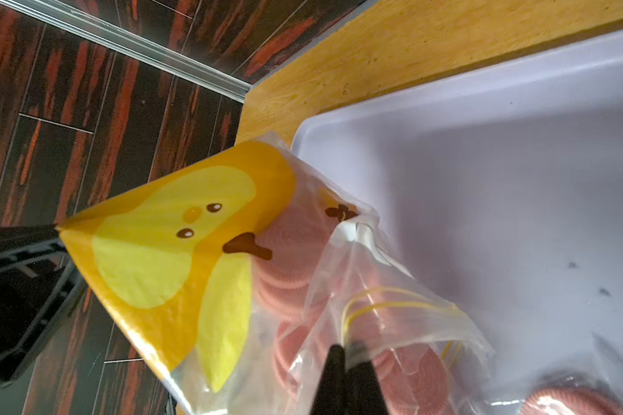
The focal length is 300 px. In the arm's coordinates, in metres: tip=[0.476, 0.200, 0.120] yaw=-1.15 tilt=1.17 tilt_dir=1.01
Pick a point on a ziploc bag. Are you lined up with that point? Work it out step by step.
Ziploc bag: pixel (238, 267)
Where the gripper would land if it went straight down: (503, 349)
Error right in the image ≈ -0.047 m
Error up in the image ≈ 0.031 m
Image right, in the arm's axes = (cos(yaw), sin(yaw)) = (cos(-1.15), sin(-1.15)) = (0.408, -0.913)
Image up, in the arm's axes = (-sin(yaw), cos(yaw)) = (0.913, 0.408)
Move = error right × image right + error up × image up = -0.047 × (0.408, -0.913) + 0.031 × (0.913, 0.408) = (0.009, 0.056) m
New position = tip + move = (0.476, 0.200) + (0.009, 0.056) = (0.485, 0.256) m
Distance to move = √(0.009² + 0.056²) = 0.057 m
Lined up (within 0.02 m)? 0.057 ≥ 0.02, so no
